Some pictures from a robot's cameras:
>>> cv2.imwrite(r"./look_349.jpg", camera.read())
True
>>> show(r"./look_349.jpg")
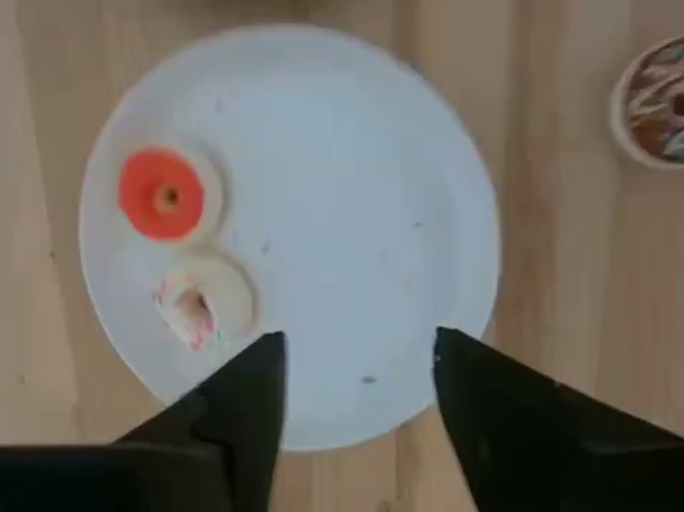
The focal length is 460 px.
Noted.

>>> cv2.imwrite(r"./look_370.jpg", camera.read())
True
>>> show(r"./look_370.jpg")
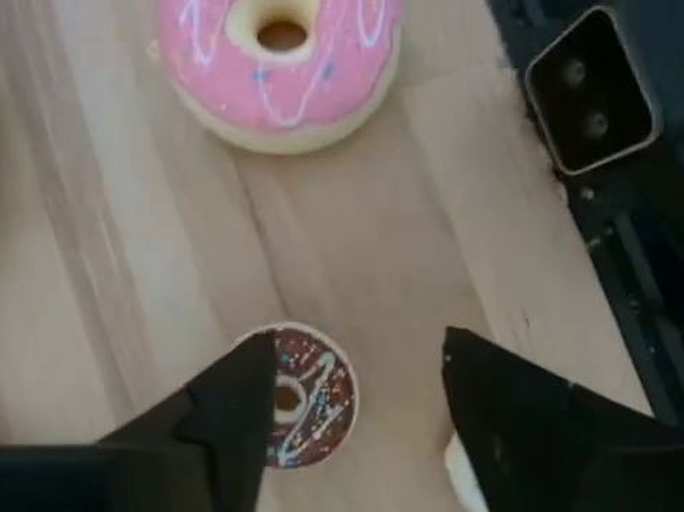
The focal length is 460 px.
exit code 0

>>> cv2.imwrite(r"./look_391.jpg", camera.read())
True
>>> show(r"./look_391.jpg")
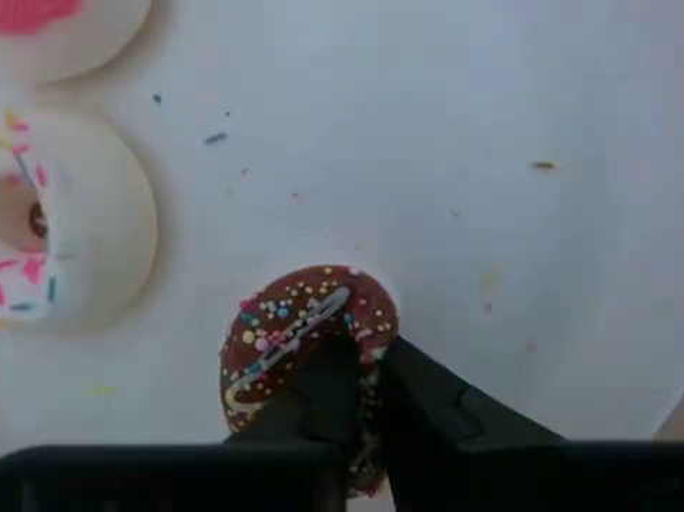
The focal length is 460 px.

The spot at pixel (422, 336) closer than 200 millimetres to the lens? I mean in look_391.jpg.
yes

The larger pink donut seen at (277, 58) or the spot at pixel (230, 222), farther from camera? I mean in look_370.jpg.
spot at pixel (230, 222)

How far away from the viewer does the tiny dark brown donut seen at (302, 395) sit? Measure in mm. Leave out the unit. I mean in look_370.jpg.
151

